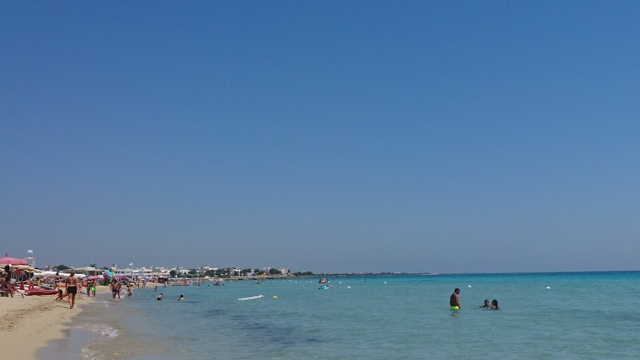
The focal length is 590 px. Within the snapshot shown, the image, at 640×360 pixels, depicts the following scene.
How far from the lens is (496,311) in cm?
2887

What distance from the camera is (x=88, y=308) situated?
3723cm

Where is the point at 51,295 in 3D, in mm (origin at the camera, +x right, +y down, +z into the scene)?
(-18826, 8405, 44186)

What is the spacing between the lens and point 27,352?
1487 centimetres

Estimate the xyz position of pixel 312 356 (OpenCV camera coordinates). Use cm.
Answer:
(-14, 435, 1418)

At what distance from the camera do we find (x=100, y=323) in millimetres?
26027

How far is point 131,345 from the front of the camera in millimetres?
17508

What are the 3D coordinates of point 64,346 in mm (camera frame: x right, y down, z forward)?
(-6933, 4659, 16905)

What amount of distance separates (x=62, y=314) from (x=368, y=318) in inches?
596

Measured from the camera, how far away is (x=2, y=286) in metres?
40.1

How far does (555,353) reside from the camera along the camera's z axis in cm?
1342

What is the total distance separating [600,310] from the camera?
28.5m

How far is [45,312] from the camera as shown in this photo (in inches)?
1158

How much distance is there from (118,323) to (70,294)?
11297mm
